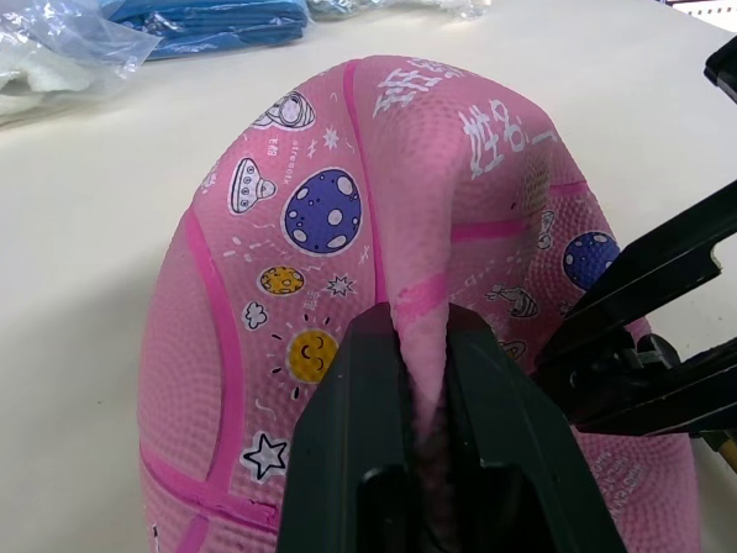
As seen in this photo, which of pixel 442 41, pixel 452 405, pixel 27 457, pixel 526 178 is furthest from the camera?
pixel 442 41

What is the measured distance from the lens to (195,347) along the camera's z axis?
10.5 centimetres

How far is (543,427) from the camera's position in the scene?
0.206ft

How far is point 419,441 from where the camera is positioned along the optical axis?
0.068 metres

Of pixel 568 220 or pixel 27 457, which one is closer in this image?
pixel 568 220

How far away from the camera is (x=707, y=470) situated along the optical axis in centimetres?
19.1

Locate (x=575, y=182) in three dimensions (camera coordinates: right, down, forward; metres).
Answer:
(0.060, -0.027, 0.140)

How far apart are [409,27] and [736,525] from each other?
0.482 meters

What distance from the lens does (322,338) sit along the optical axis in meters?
0.106

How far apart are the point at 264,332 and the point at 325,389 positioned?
0.140ft

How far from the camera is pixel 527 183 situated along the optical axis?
114mm

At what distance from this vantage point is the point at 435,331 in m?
0.071

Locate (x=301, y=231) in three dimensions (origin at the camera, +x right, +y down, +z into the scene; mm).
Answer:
(-16, -11, 117)

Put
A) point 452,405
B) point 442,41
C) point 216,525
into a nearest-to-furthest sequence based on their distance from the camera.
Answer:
1. point 452,405
2. point 216,525
3. point 442,41

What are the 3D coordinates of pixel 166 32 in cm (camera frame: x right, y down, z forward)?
(-17.8, -21.4, 41.7)

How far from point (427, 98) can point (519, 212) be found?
38 mm

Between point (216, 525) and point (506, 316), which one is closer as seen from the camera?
point (216, 525)

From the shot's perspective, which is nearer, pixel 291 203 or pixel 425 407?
pixel 425 407

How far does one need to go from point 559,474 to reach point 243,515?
2.26 inches

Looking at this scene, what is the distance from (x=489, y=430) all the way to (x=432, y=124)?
5.3cm

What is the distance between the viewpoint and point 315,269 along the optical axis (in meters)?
0.114

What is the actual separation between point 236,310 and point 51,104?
340mm

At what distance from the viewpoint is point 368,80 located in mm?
114
